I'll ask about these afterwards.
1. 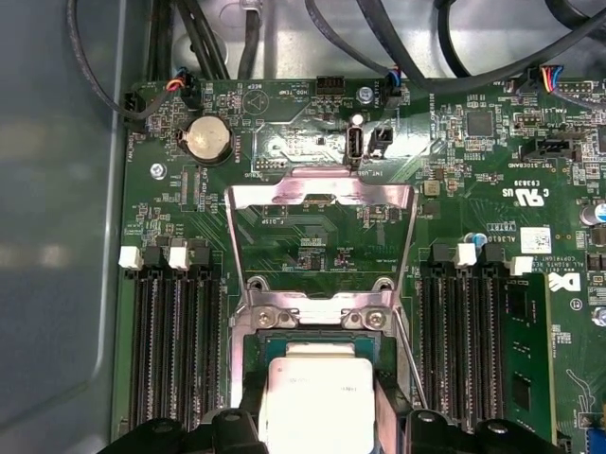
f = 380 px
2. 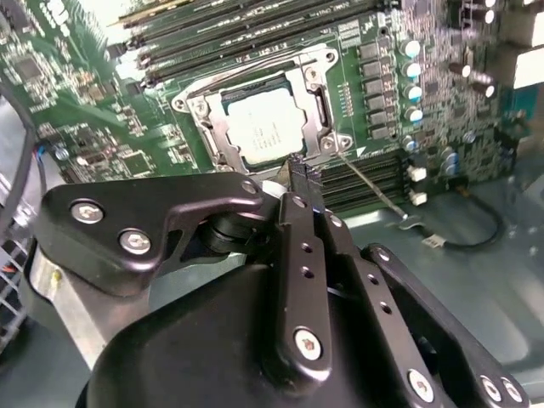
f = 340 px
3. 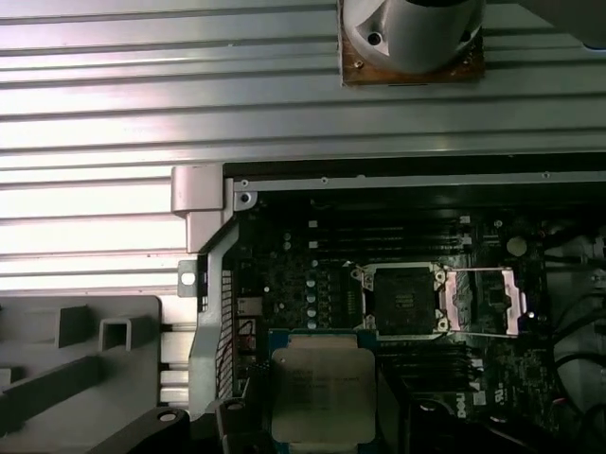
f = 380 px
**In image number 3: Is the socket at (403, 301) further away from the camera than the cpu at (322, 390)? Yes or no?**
Yes

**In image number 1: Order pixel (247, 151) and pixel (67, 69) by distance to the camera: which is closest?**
Looking at pixel (247, 151) and pixel (67, 69), the camera sits closer to pixel (67, 69).

